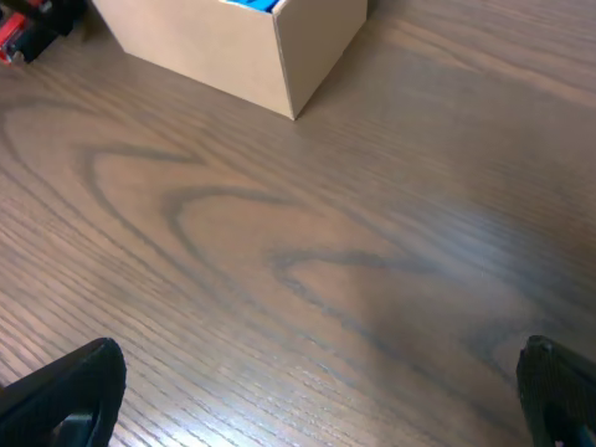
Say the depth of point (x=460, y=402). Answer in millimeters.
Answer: 231 mm
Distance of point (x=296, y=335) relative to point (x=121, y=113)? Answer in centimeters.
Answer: 24.7 cm
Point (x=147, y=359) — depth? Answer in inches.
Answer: 10.4 in
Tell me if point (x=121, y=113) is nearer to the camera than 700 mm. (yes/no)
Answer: yes
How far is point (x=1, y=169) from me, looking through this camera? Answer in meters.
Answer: 0.346 m
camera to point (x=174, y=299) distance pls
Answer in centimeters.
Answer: 27.9 cm
